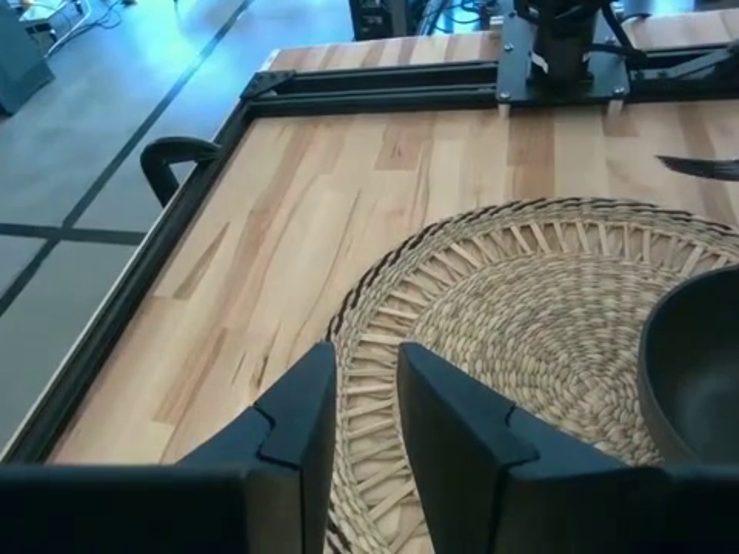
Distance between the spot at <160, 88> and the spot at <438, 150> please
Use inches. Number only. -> 107.0
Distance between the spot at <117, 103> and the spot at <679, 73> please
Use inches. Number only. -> 114.4
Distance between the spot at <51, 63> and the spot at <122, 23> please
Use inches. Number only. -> 23.8
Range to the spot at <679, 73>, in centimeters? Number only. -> 51.9
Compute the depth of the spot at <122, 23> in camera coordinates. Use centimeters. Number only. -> 353.5
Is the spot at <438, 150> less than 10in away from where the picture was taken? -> no
